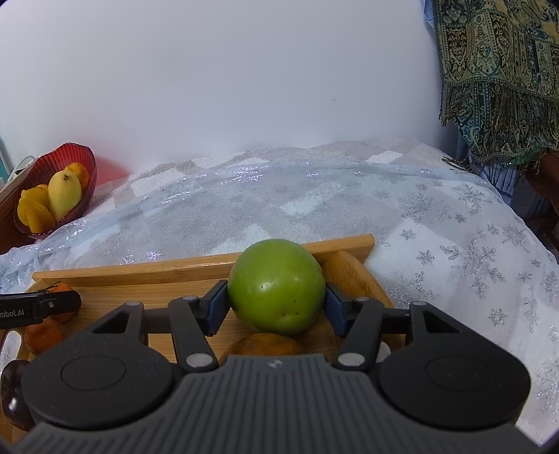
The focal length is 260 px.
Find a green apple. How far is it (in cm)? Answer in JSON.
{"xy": [276, 289], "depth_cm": 11.0}
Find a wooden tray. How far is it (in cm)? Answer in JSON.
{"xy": [154, 284], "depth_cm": 20.3}
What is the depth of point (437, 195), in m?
0.269
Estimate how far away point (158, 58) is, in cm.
37.0
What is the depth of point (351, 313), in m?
0.095
